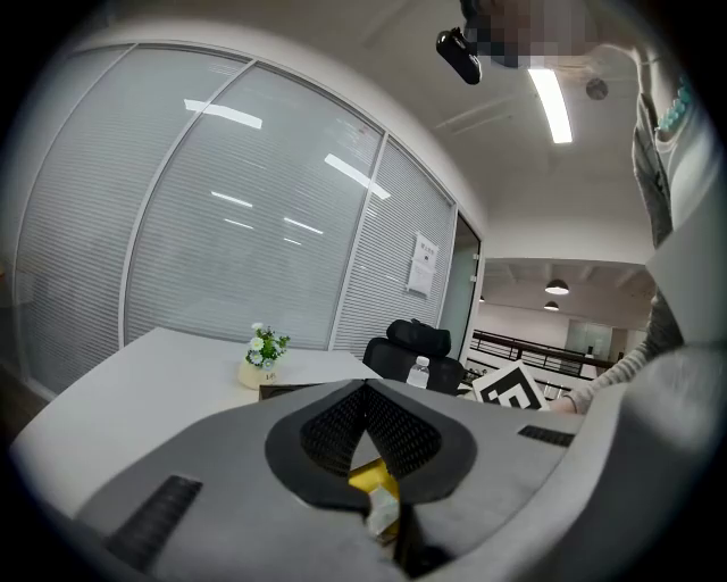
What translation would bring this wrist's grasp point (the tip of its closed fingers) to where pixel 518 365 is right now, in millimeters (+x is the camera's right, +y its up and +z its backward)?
(156, -27, -28)

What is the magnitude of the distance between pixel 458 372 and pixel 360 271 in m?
0.825

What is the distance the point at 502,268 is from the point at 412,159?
4.237 m

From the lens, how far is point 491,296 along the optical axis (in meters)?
4.608

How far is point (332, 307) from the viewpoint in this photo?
101.0 centimetres

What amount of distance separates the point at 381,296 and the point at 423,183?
116.1cm

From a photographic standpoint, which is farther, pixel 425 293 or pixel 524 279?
pixel 524 279

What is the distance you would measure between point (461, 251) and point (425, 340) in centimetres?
211.0

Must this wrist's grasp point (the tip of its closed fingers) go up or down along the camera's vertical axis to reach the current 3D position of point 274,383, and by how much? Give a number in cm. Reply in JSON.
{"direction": "down", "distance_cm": 25.2}

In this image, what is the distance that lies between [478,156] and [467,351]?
298.6cm

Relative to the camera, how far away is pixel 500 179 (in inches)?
86.27

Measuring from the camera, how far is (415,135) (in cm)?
131.1

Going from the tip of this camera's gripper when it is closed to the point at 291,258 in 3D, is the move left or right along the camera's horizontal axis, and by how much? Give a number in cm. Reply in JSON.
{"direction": "left", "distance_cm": 39.7}

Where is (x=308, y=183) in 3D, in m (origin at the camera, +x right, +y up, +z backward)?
(-0.322, 0.613, -0.858)

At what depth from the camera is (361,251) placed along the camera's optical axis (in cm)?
110.2

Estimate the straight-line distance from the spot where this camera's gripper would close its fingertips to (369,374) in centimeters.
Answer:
73.2

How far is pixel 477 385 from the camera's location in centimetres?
15.9

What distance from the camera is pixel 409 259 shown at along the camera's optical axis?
136.4 centimetres

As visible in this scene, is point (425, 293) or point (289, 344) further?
point (425, 293)

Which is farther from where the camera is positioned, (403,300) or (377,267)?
(403,300)

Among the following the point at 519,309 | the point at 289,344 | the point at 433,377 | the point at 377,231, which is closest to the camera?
the point at 433,377

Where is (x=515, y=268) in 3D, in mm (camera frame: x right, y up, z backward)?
(4017, 593, -3709)

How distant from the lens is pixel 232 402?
1.074 feet

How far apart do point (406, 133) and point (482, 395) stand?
194.2cm

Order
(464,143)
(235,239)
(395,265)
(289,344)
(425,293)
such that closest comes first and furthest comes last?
1. (235,239)
2. (289,344)
3. (395,265)
4. (425,293)
5. (464,143)

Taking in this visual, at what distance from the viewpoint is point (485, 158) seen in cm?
195.4

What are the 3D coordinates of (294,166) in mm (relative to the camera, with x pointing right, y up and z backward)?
(-395, 701, -801)
